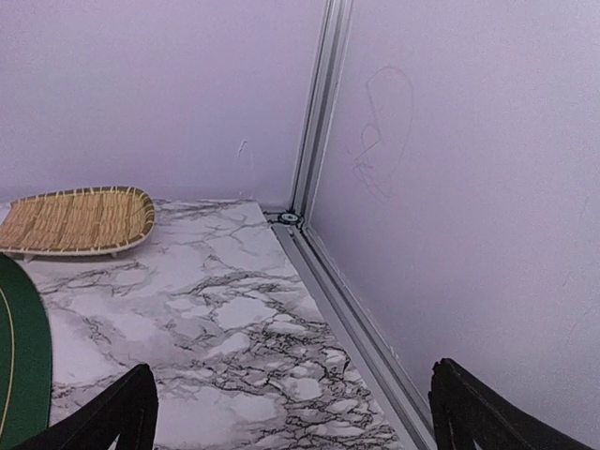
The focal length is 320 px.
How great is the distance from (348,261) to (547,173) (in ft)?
0.927

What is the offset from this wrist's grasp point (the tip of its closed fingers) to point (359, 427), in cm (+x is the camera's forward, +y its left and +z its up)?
(10.5, -4.8, -9.7)

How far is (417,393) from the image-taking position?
25.7 cm

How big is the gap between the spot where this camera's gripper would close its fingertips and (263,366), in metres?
0.162

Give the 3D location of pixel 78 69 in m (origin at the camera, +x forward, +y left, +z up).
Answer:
(0.352, 0.302, 0.215)

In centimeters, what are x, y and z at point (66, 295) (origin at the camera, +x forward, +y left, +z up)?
(25.5, 21.9, -7.1)

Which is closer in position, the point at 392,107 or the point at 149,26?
the point at 392,107

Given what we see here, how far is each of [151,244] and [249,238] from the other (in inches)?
4.94

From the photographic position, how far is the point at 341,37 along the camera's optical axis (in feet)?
1.367

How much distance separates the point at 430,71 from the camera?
10.58 inches

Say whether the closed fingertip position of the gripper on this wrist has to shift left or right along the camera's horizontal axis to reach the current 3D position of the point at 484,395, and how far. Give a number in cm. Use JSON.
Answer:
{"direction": "right", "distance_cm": 5.0}

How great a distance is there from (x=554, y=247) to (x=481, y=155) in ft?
0.309

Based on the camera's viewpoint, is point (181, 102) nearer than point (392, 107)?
No

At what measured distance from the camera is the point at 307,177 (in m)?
0.519

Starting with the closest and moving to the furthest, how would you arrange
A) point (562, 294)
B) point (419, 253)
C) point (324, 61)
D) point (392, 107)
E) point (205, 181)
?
1. point (562, 294)
2. point (419, 253)
3. point (392, 107)
4. point (324, 61)
5. point (205, 181)

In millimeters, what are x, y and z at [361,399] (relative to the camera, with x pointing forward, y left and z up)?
(223, -54, -138)

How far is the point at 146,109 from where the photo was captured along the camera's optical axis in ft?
1.361

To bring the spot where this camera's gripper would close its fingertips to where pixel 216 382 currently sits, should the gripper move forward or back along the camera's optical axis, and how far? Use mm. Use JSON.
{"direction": "forward", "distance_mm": 124}

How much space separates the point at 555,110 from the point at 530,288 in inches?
4.81

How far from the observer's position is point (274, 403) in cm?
21.0

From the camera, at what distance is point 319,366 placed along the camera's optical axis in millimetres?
250

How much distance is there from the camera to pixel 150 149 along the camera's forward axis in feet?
1.459

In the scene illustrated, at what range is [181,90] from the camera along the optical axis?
419 millimetres

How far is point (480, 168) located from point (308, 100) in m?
0.322

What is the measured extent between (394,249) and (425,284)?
0.193 ft

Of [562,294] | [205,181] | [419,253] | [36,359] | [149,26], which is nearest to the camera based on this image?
[562,294]

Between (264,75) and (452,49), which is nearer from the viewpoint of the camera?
(452,49)
